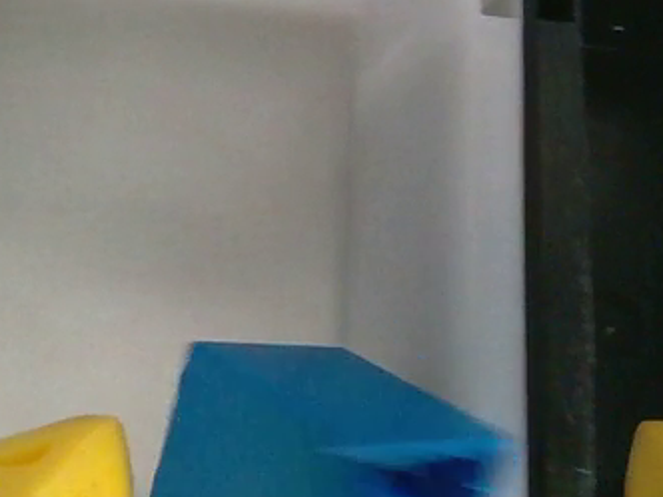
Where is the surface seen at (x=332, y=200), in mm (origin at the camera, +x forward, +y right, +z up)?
(196, 0, 12)

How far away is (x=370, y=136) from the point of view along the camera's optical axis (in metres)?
0.180

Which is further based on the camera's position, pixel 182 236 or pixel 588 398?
pixel 182 236

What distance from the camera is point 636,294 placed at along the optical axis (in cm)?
21.1

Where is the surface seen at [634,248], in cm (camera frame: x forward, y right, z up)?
(21.2, 8.3, 0.0)

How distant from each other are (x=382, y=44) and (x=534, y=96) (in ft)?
0.181

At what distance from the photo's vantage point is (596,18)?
0.194 m

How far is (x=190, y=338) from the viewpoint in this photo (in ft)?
0.614

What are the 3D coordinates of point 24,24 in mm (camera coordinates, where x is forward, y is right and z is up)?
(183, -72, 52)

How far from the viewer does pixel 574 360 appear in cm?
12.3

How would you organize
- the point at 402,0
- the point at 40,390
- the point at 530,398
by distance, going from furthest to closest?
the point at 40,390 > the point at 402,0 > the point at 530,398

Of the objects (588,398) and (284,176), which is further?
(284,176)

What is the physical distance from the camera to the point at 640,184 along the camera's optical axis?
0.214 metres

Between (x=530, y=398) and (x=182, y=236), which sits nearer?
(x=530, y=398)

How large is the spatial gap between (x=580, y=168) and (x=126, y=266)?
107 mm

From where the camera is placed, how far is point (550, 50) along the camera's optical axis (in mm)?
127

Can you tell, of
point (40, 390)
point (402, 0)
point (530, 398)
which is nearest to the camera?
point (530, 398)

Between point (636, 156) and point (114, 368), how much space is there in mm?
147

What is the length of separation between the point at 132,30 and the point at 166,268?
58 millimetres

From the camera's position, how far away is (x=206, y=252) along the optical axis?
189 millimetres

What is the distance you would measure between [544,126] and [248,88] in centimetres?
9.0

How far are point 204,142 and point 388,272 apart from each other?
0.194ft

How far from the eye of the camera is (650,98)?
0.217m
